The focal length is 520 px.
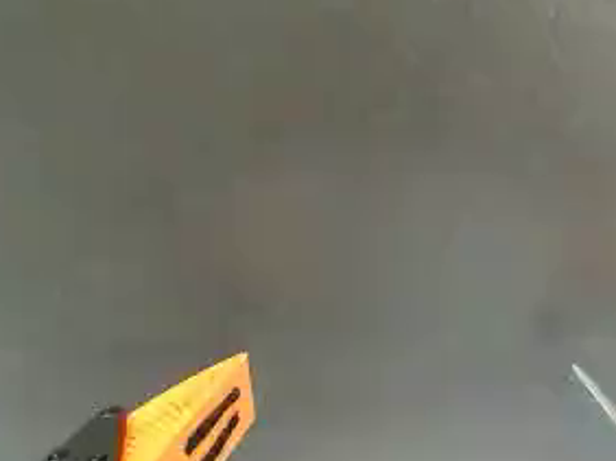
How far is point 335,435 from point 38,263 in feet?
0.424

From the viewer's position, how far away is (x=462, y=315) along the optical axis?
0.185 metres

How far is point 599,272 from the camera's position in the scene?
16.6 centimetres

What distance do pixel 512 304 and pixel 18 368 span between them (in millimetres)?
193

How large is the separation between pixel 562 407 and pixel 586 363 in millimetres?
26

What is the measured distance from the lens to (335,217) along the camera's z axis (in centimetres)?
17.5

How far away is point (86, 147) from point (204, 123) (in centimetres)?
3.8

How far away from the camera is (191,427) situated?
0.503 ft

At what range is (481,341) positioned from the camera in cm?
19.0

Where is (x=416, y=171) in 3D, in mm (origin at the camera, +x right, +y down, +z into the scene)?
(34, -19, 162)

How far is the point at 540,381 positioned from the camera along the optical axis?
0.195 m

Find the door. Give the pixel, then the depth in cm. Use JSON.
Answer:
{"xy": [313, 119], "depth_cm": 16.0}

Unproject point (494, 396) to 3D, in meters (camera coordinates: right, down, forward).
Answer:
(0.076, 0.069, 0.203)

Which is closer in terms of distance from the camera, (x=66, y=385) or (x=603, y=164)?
(x=603, y=164)

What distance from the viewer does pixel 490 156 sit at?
0.506 feet

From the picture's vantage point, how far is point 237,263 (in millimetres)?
191

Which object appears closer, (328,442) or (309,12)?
(309,12)
